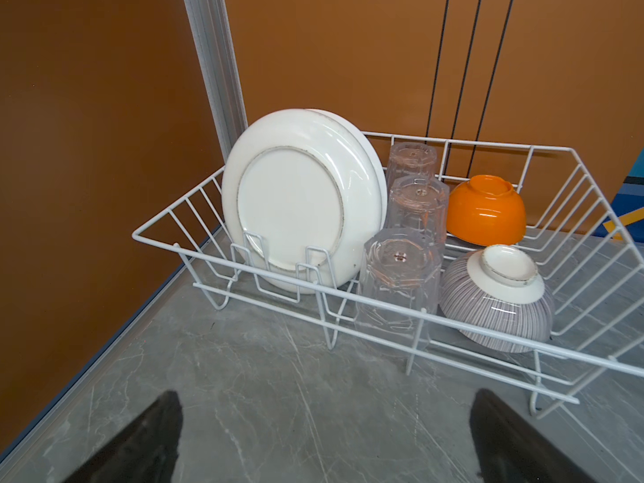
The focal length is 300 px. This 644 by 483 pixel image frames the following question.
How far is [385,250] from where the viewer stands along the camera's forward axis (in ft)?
0.875

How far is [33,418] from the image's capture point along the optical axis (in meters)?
0.322

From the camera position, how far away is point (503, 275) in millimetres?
276

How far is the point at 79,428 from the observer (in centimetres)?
28.0

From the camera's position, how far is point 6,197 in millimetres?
276

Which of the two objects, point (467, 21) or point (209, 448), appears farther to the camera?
point (467, 21)

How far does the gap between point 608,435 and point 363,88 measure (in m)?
0.464

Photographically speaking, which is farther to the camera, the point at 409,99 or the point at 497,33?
the point at 409,99

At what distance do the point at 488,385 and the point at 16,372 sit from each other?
1.511 feet

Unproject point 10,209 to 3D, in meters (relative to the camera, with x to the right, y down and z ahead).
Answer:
(-0.286, -0.027, 0.280)

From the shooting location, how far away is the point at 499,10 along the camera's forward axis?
1.172ft

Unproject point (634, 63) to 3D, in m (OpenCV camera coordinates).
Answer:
(0.373, -0.199, 0.345)

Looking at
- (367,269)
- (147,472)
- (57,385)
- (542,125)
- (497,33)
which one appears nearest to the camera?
(147,472)

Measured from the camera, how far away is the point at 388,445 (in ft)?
0.828

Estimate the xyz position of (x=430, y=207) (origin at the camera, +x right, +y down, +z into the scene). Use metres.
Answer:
(0.118, -0.035, 0.319)

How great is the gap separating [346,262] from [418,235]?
0.094m

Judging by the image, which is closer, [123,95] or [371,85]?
[123,95]

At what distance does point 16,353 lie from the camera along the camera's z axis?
0.299 metres

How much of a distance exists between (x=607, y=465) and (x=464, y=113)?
1.299 feet

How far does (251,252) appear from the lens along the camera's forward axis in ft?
1.234

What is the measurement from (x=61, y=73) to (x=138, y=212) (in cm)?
16.1

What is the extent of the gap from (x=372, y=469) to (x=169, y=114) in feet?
1.536

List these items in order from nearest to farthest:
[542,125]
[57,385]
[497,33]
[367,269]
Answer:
[367,269], [57,385], [497,33], [542,125]
